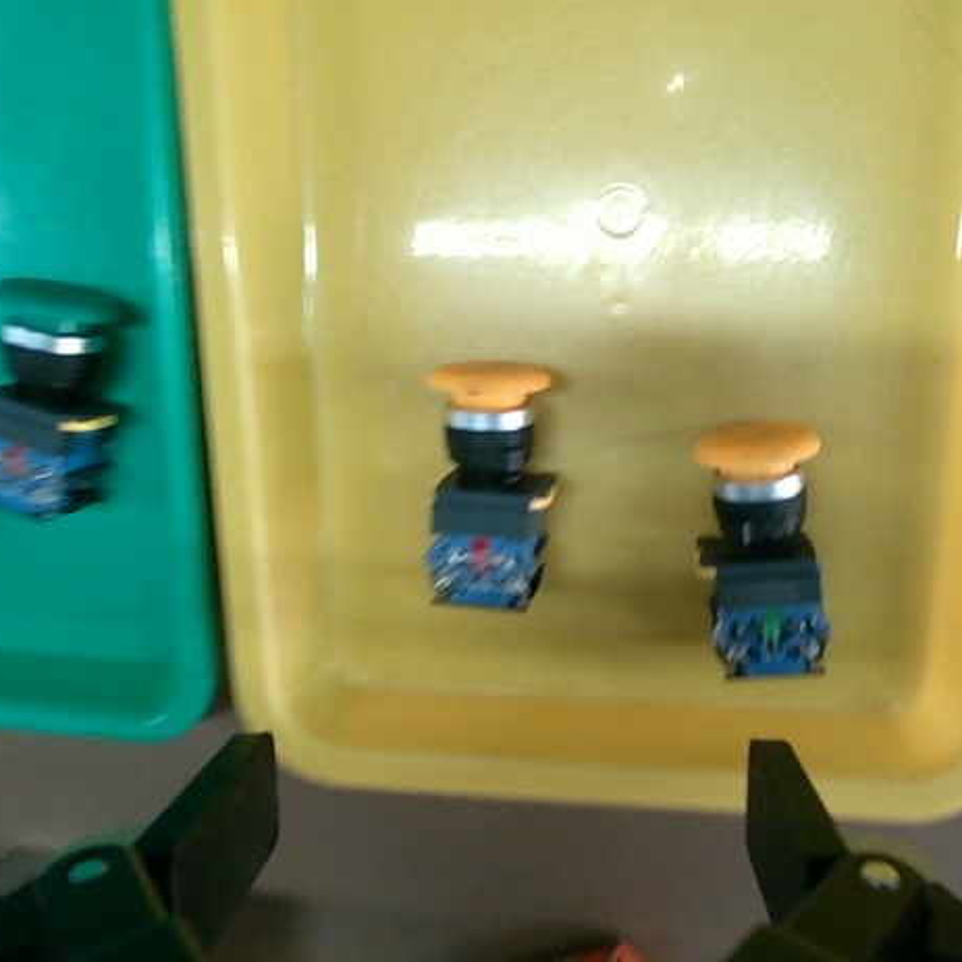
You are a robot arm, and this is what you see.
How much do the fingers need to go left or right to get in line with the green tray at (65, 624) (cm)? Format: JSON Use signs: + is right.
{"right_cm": -18.9}

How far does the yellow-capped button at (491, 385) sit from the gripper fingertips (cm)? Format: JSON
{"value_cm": 12.2}

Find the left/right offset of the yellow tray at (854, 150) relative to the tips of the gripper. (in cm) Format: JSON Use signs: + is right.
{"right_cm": 9.9}

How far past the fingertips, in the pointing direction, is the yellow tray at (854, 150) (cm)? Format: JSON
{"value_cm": 10.1}

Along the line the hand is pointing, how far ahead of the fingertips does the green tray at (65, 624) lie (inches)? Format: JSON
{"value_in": 6.0}

